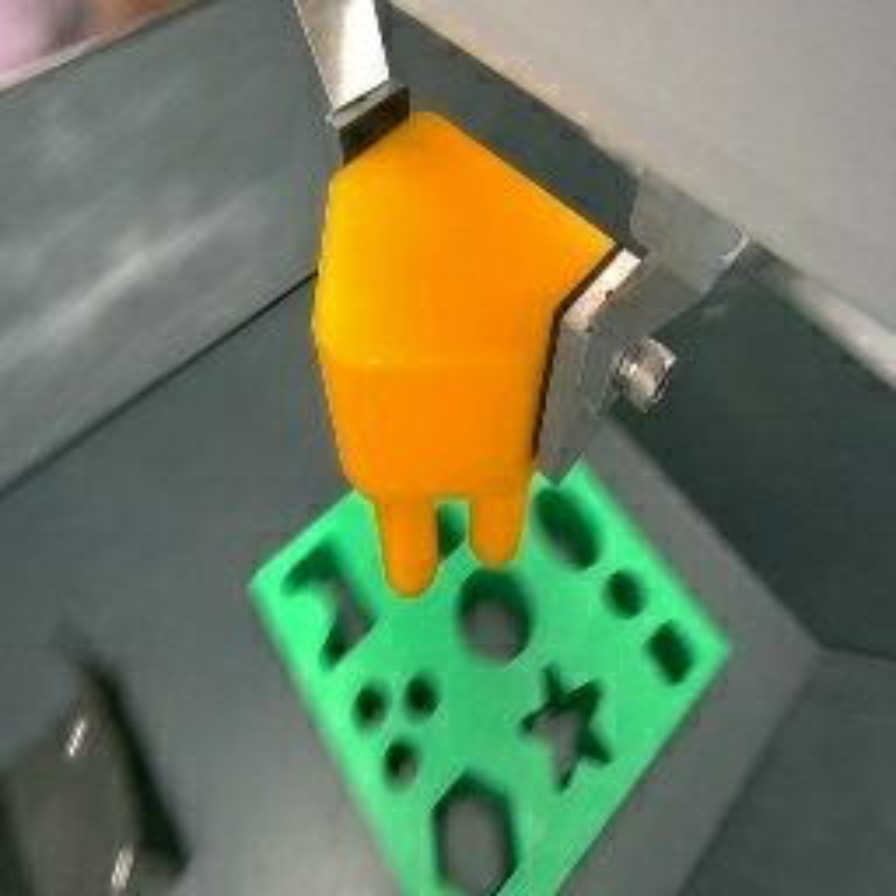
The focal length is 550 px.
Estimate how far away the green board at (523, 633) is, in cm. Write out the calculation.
Actual size ≈ 23.0 cm
Edge pixels: (348, 776), (641, 538)
Apparent size = √((641 - 348)² + (776 - 538)²) = 377 px
Depth = focal length × actual size / apparent size = 550 × 23.0 / 377 = 33.6 cm
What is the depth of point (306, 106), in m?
0.552
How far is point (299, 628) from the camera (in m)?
0.358
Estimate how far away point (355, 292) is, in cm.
11.7
